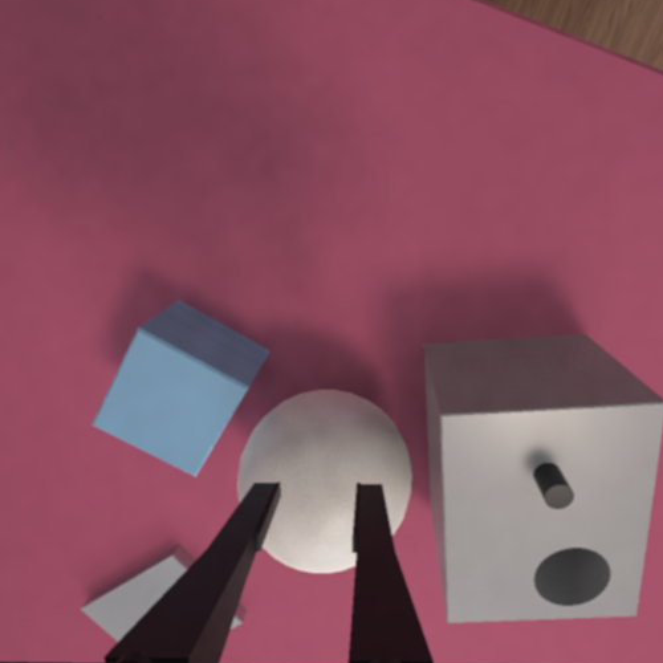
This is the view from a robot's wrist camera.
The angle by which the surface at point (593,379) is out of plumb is 0°.
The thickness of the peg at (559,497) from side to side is 0.9 centimeters.
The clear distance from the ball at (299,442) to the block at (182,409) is 1.0 centimeters.
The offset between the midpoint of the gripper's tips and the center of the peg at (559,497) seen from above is 7.1 centimeters.
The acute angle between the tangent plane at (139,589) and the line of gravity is 90°.
